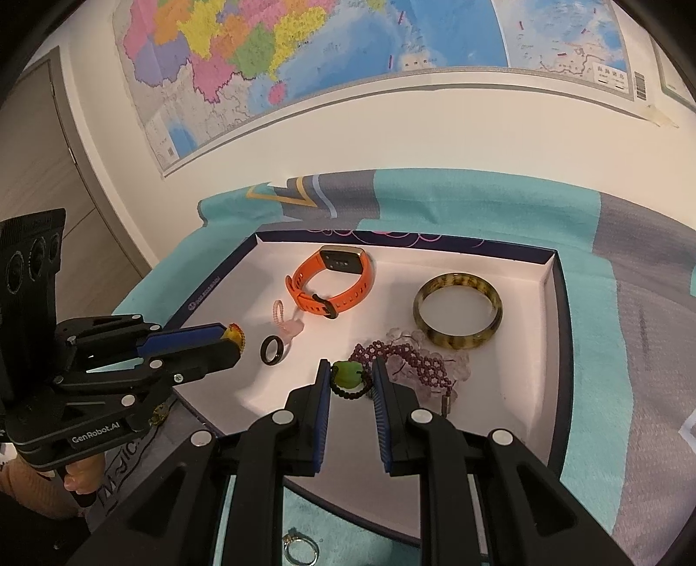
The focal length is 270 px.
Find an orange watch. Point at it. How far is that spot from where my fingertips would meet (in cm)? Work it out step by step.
Where the fingertips would meet: pixel (351, 374), depth ≈ 12.9 cm
Orange watch: pixel (337, 258), depth ≈ 22.4 cm
Ahead = object depth - fingertip depth = 22.4 - 12.9 = 9.5 cm
Right of the fingertips ≈ -1.1 cm
Down from the fingertips ≈ -7.3 cm
Total distance = √(ahead² + right² + down²) = √(9.5² + (-1.1)² + (-7.3)²) = 12.0 cm
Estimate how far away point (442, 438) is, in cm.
6.7
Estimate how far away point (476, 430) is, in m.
0.116
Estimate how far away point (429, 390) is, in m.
0.127
